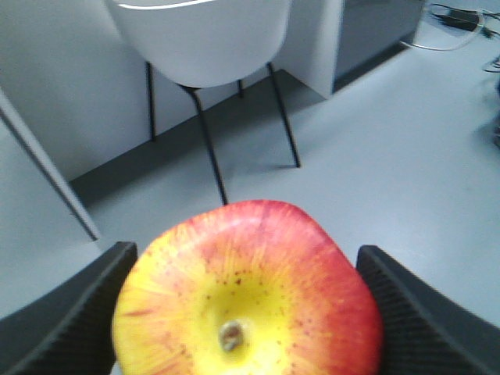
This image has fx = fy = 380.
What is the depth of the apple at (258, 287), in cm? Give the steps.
Actual span ≈ 6.4 cm
Endpoints: (123, 287), (367, 287)
Span in the image = 367 - 123 = 244 px
Depth = focal length · actual span / span in the image = 380 · 6.4 / 244 = 10.0 cm
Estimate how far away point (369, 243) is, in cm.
127.1
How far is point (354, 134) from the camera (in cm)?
164.7
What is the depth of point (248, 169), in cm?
154.8
